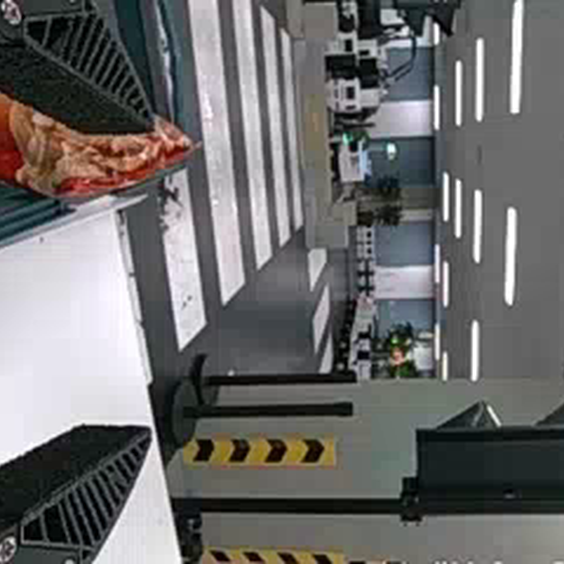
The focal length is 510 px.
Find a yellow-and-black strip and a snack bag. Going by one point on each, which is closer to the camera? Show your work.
Yellow-and-black strip: at (304, 452), depth ~ 254.5 cm
Snack bag: at (8, 144), depth ~ 26.5 cm
Comparison: 26.5 < 254.5
Closer: snack bag
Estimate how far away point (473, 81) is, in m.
8.867
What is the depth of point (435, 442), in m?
1.788
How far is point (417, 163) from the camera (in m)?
11.613
